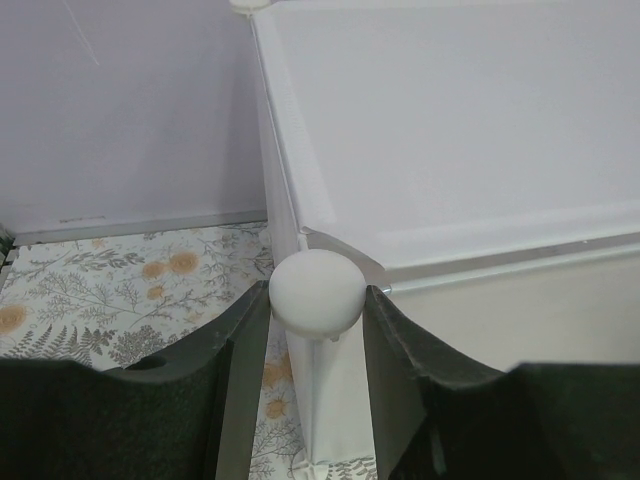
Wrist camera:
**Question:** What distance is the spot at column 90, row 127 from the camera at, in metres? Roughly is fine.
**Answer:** 0.47 m

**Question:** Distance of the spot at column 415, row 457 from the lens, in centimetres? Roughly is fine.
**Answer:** 7 cm

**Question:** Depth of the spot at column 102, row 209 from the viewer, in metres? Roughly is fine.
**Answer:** 0.57 m

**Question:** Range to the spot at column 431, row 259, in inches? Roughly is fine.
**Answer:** 6 in

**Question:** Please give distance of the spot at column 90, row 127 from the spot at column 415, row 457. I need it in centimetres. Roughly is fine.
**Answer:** 53 cm

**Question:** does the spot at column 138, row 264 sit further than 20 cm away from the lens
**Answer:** yes

